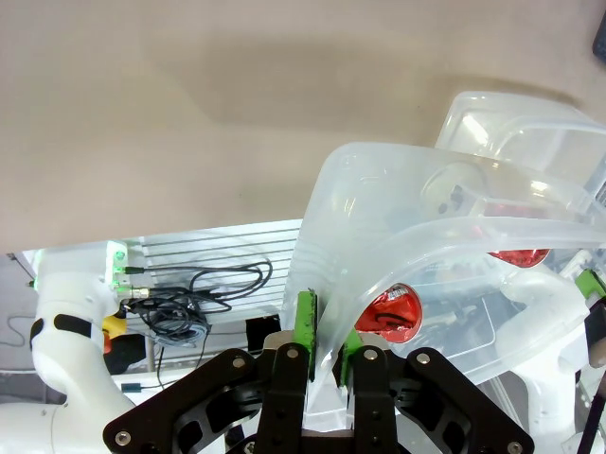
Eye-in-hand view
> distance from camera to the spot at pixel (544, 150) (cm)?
45.4 centimetres
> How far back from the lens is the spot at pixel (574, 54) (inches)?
12.5 inches
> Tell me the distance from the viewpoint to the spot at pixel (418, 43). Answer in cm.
28.1 centimetres
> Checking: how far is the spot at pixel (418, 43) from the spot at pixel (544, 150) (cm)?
33.8 centimetres
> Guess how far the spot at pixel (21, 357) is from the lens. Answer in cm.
199.4 centimetres
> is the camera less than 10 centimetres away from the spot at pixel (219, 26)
no
